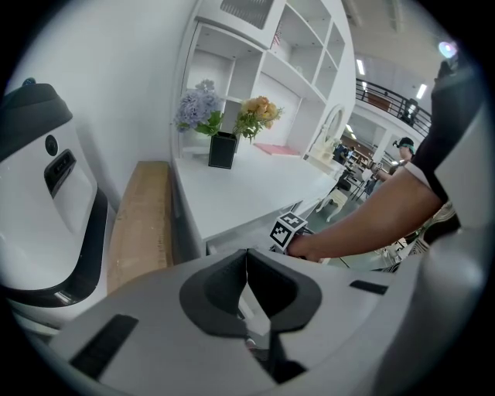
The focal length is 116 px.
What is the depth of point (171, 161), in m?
0.59
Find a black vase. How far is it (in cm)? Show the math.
Location: (222, 148)
Edge pixels: (209, 148), (234, 151)
Size in the image = √((234 − 209)² + (151 − 148)²) = 25 px
Actual size ≈ 9.0 cm
Depth = focal length × actual size ÷ size in the image = 116 × 9.0 ÷ 25 = 41.8 cm
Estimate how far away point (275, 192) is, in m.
0.41
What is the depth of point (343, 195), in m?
1.50
